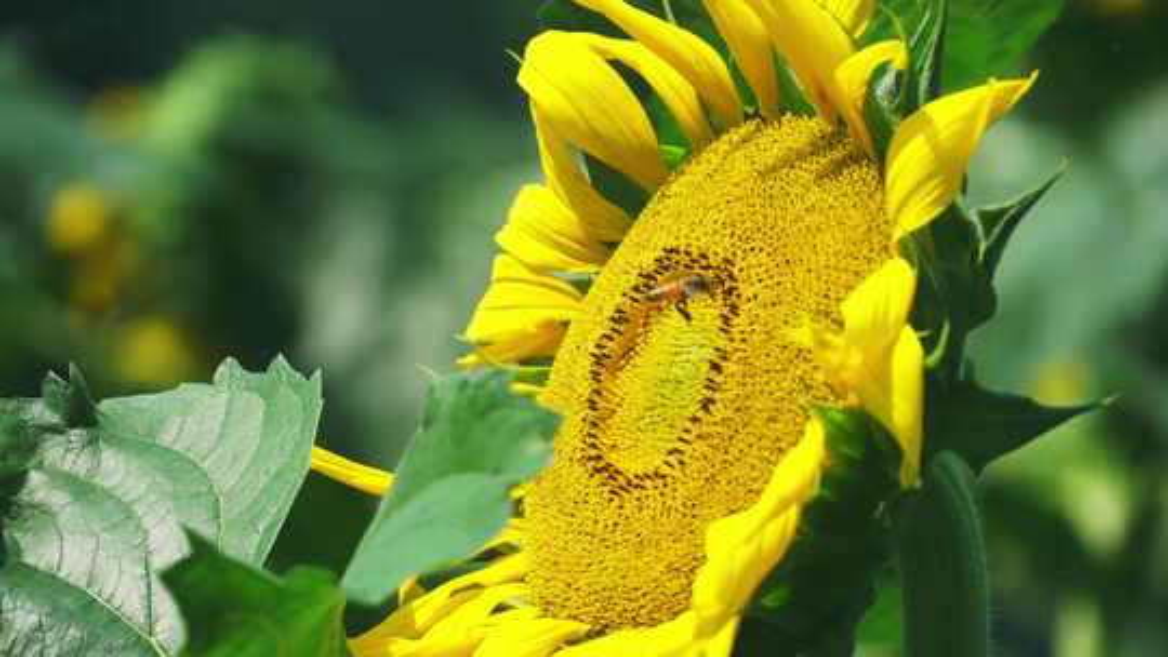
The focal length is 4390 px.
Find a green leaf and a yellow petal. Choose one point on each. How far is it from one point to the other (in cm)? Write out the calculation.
Green leaf: at (450, 483), depth ≈ 96.2 cm
Yellow petal: at (881, 357), depth ≈ 100.0 cm
Offset in the image plane ≈ 10.1 cm
Depth offset = 100.0 − 96.2 = 3.8 cm
Straight-line distance = √(offset in the image plane² + depth offset²) = √(10.1² + 3.8²) = 10.8 cm
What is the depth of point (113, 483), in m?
1.109
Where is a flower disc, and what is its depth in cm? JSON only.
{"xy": [695, 364], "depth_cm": 106.5}
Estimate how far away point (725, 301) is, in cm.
106.5
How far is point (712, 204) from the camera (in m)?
1.091
